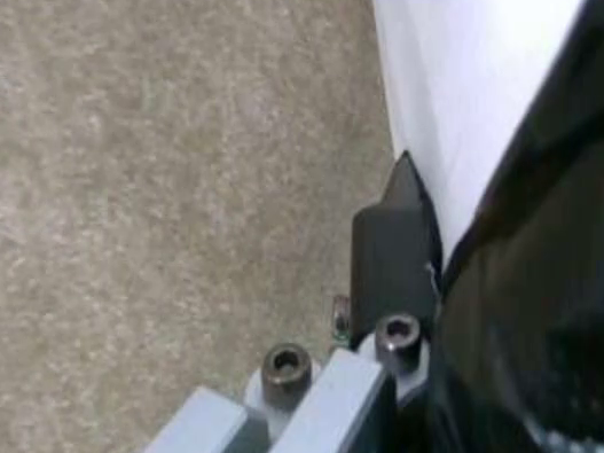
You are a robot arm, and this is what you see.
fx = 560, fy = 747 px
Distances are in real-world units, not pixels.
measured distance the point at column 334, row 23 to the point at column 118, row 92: 13.0 cm.
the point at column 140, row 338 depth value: 31.2 cm.
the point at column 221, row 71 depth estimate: 32.0 cm.
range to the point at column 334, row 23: 34.6 cm.
